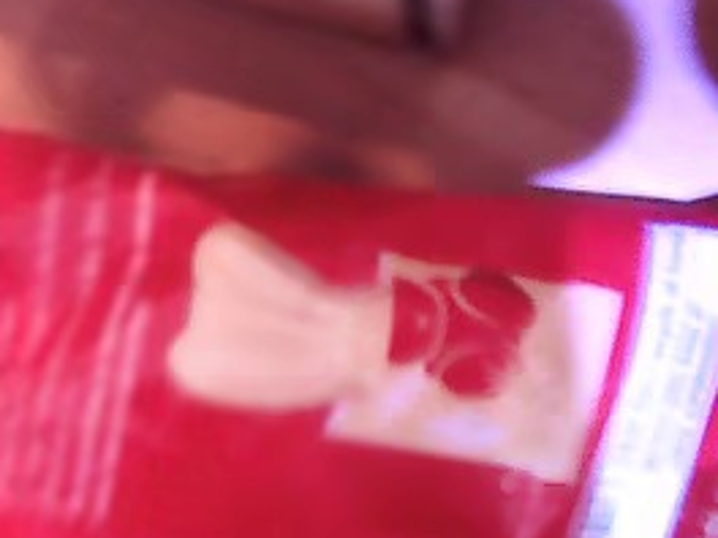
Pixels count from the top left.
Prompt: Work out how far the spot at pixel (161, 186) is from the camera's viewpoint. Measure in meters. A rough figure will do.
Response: 0.12m.

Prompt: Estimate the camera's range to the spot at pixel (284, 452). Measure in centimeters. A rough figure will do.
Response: 12cm.

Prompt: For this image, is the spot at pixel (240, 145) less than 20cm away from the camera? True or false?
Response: True.

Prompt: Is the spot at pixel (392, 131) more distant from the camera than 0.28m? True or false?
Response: False.

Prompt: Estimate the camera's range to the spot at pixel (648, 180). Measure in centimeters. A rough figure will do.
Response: 15cm.

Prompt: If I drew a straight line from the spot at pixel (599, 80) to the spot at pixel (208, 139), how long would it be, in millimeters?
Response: 47mm.

